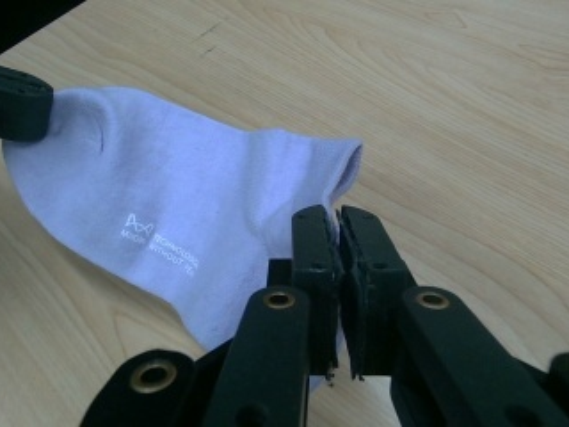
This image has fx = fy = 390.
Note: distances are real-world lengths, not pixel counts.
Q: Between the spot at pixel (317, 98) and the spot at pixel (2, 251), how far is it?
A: ~20.7 cm.
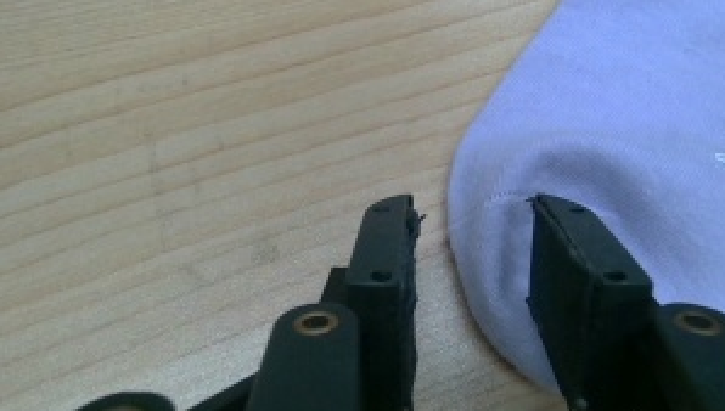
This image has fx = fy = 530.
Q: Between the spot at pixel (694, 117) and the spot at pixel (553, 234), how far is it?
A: ~6.5 cm.
